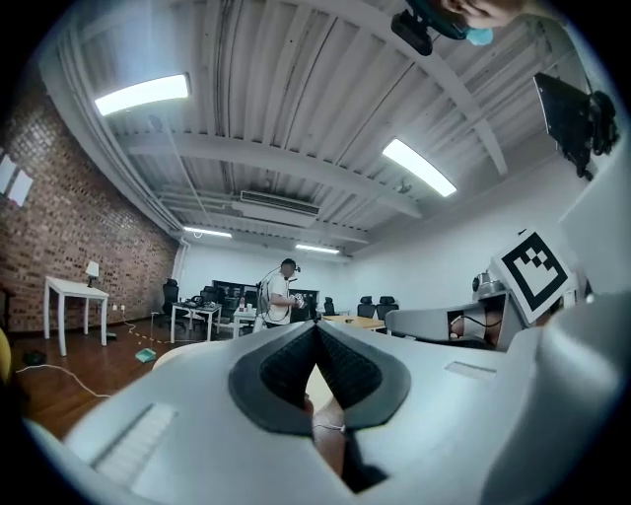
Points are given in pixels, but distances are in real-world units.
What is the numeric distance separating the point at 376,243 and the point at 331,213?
1.500 m

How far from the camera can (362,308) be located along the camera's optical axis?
3.133 meters

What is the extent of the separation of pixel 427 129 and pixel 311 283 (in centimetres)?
480.3

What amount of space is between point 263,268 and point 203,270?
1.914 meters

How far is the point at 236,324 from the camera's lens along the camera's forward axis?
2197mm

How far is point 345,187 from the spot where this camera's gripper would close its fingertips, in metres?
2.159

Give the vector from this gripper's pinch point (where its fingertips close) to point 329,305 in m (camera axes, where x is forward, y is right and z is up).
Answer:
(3.750, 0.386, -1.490)

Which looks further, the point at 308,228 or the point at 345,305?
the point at 345,305

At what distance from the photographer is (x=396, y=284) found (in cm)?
310.6

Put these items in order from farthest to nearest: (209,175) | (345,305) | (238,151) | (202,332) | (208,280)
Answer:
(345,305), (208,280), (202,332), (209,175), (238,151)

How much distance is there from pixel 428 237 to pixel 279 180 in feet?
9.796

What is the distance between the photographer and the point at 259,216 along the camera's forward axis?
2867mm

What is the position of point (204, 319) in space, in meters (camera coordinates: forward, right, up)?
(3.355, -3.090, -1.979)

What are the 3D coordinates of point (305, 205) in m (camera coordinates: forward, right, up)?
(2.639, -0.184, 0.781)

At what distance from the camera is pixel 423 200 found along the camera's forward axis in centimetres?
249.6

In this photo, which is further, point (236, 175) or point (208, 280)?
point (208, 280)

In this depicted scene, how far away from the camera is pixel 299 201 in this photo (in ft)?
8.506

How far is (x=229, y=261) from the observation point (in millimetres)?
4291

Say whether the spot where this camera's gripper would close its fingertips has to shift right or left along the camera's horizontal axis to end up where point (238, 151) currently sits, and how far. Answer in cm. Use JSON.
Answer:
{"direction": "left", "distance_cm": 96.6}

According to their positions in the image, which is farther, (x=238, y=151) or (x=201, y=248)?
(x=201, y=248)

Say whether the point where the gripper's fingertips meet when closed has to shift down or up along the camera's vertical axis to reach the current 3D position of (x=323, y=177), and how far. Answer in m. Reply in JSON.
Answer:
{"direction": "up", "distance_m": 1.019}

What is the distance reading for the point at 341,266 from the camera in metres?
5.344

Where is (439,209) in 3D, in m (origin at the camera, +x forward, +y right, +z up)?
(2.199, 2.257, 0.708)

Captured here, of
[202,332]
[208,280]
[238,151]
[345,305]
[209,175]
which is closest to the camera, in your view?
[238,151]

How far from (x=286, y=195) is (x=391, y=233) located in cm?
255.1

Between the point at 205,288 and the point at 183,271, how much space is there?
98.9 centimetres

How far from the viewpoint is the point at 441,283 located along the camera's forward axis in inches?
84.92
